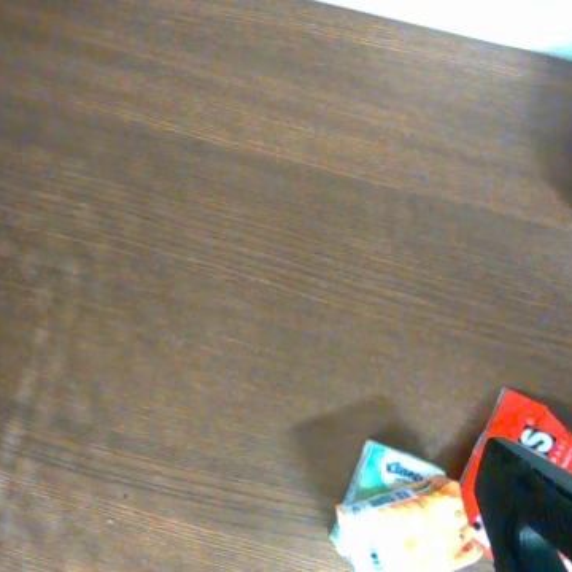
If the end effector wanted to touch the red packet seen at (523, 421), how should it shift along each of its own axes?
212 mm right; 176 mm down; 217 mm forward

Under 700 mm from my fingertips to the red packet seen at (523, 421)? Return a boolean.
true

